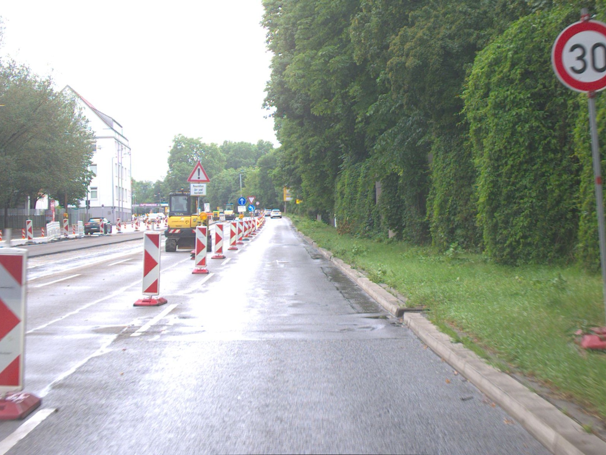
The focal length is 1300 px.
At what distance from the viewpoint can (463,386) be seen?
11514 millimetres

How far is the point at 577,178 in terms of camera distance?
83.7 ft

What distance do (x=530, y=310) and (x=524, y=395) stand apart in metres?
6.69

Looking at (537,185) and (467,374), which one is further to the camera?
(537,185)

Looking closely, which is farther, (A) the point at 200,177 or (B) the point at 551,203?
(A) the point at 200,177

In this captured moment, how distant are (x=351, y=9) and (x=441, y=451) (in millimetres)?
33518

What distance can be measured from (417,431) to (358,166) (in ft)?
226

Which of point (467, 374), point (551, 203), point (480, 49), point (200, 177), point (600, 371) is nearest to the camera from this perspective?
point (600, 371)

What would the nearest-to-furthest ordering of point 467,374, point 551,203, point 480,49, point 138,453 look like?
1. point 138,453
2. point 467,374
3. point 551,203
4. point 480,49

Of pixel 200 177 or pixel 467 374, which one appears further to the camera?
pixel 200 177

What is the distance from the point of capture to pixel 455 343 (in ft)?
47.8

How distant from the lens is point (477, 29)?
3184 cm

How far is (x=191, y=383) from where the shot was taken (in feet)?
39.3

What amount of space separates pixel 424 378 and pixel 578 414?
3.51 m

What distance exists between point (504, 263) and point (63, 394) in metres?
16.7

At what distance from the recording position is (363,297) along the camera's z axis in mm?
26197

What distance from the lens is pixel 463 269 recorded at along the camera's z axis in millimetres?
28894

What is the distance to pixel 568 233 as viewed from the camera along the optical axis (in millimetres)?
25740

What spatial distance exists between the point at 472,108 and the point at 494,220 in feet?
19.1

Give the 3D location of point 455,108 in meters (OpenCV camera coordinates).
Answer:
(3.78, -2.91, 32.06)

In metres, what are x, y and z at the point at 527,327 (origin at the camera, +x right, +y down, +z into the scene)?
(2.53, 1.12, 14.63)

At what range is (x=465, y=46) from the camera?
33.3 m

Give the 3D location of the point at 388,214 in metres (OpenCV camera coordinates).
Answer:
(4.14, -0.61, 62.63)
